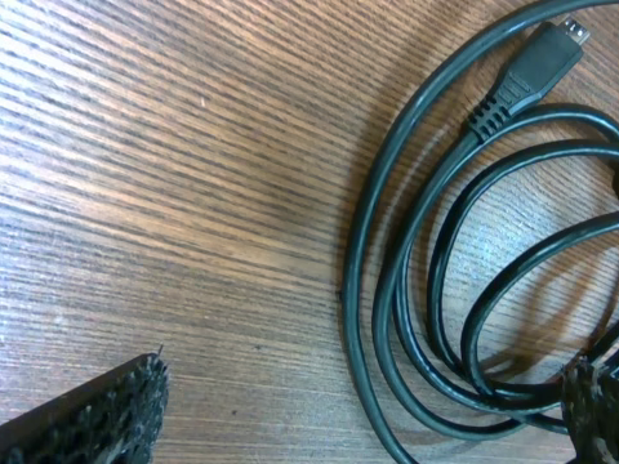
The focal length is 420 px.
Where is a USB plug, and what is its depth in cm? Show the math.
Pixel: (548, 53)
Edge pixels: (508, 60), (544, 95)
Size in the image = √((544 - 508)² + (95 - 60)²) = 50 px
Actual size ≈ 1.5 cm
Depth = focal length · actual size / size in the image = 420 · 1.5 / 50 = 12.6 cm
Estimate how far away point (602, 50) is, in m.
0.142
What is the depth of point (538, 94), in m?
0.123
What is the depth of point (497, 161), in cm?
13.6
